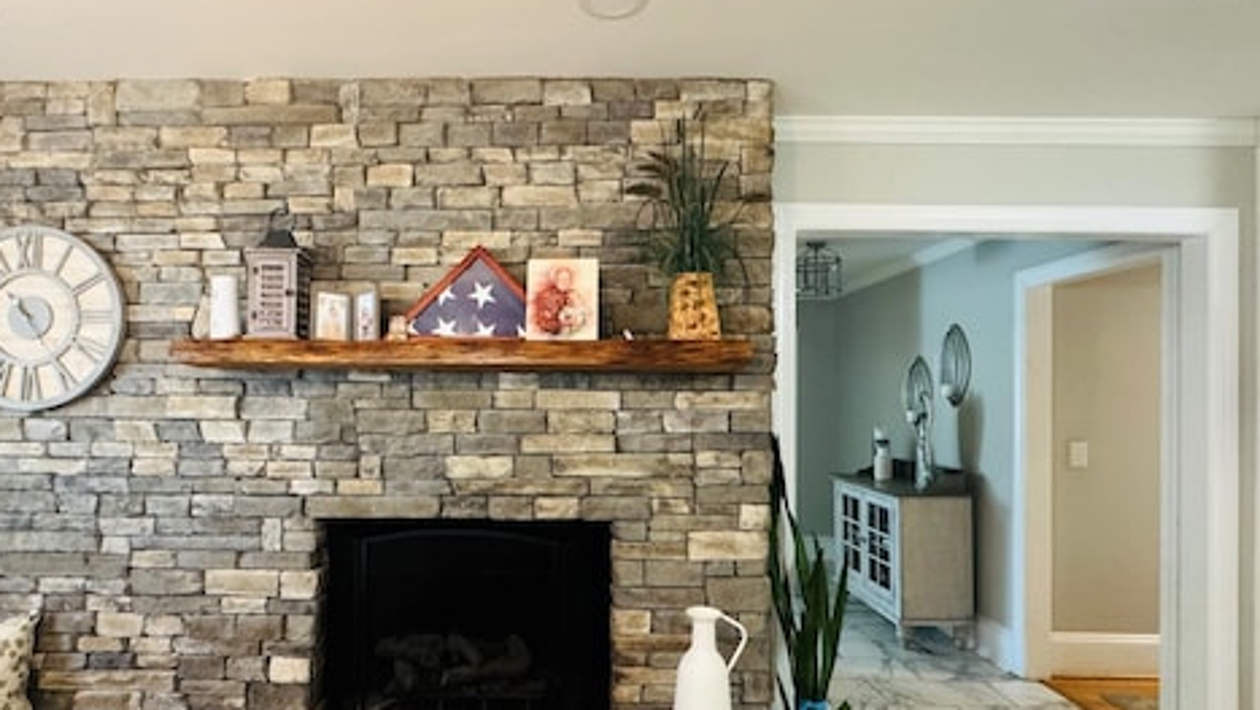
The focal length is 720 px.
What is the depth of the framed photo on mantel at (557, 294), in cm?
211.9
